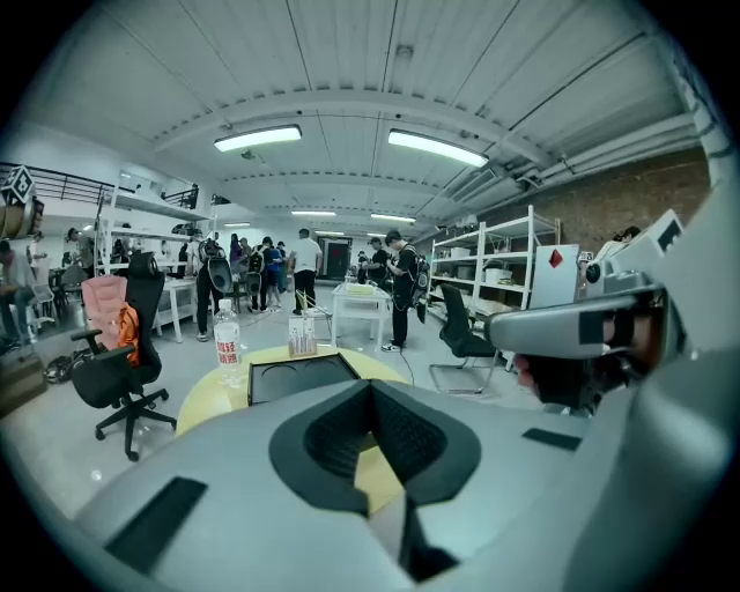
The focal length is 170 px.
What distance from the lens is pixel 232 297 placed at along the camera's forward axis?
324.6 centimetres

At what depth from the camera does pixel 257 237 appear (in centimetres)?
458.2

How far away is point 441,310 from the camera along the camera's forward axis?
379.8cm

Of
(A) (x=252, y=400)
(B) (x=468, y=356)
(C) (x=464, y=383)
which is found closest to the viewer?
(A) (x=252, y=400)

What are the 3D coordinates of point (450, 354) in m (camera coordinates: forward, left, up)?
(2.214, -1.113, -0.817)

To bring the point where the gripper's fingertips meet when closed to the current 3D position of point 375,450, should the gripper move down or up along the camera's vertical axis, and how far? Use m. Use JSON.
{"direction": "down", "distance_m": 0.241}

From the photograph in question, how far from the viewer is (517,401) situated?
1.201 metres

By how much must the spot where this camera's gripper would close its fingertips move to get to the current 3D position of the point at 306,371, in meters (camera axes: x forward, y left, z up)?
(0.283, 0.161, -0.134)

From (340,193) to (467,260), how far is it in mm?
3256

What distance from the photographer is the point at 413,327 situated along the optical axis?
3195 millimetres

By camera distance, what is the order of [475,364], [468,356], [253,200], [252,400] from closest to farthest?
[252,400] < [468,356] < [475,364] < [253,200]

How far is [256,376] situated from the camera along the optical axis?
0.334 m

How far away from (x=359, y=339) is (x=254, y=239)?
14.878ft

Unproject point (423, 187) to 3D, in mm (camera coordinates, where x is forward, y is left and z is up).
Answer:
(3156, -1106, 2208)

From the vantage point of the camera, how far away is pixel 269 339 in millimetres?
2214

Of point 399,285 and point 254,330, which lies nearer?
point 399,285

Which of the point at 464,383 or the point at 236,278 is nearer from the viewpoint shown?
the point at 464,383

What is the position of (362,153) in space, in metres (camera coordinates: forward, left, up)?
(2.305, 0.115, 2.253)

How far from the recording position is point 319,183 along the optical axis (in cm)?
309.8

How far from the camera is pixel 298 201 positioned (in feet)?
14.260

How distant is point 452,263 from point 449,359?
2518 mm

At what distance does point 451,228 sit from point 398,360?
3185 mm

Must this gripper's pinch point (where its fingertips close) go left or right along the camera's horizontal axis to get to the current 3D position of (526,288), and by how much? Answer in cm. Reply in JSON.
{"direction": "right", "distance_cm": 180.0}

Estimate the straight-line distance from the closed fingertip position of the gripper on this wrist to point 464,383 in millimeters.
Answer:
1942

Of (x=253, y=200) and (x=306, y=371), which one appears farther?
(x=253, y=200)

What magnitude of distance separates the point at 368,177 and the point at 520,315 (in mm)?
3810

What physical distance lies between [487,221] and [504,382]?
10.272 feet
